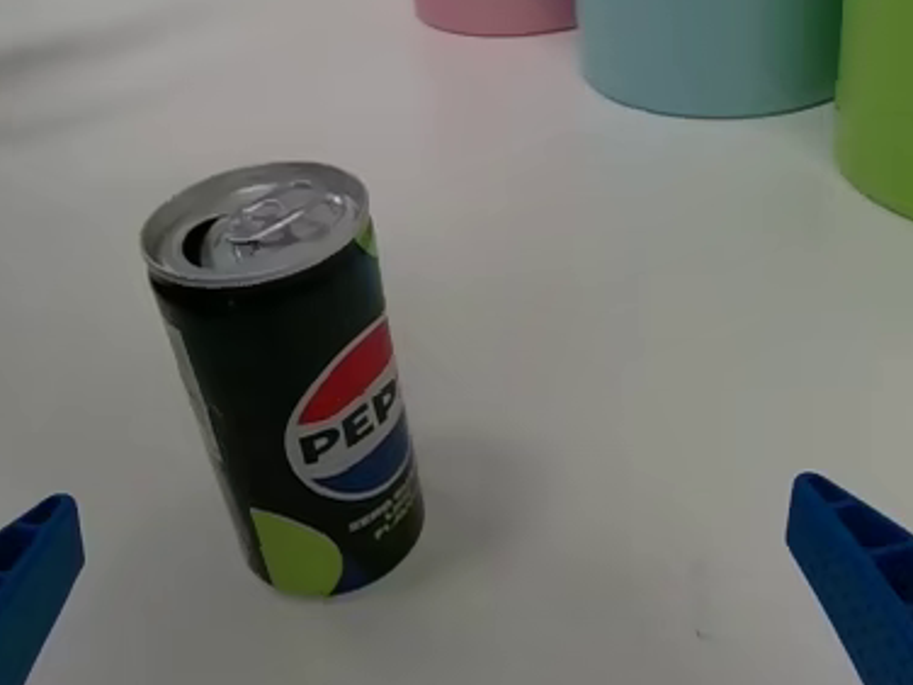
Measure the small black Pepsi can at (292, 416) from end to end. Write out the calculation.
True size ≈ 11.3 cm
Edges: (243, 169), (329, 596)
Size in pixels = √((329 − 243)² + (596 − 169)²) = 436 px
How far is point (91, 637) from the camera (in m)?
0.250
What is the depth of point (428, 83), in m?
0.538
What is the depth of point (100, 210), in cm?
45.7
